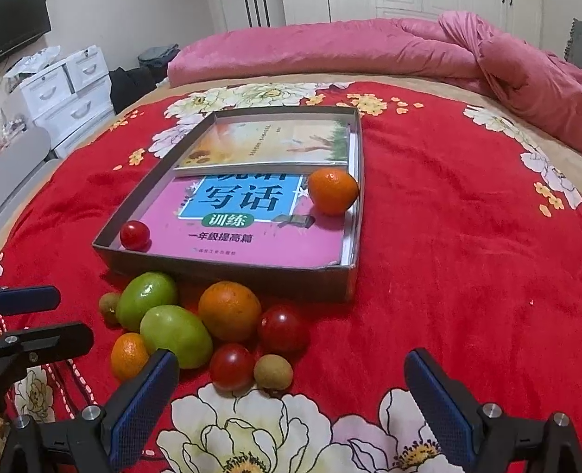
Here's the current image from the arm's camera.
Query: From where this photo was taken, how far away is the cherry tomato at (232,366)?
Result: 6.1 inches.
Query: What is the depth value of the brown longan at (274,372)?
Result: 6.0 inches.
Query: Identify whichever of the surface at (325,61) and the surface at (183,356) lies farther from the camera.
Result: The surface at (325,61).
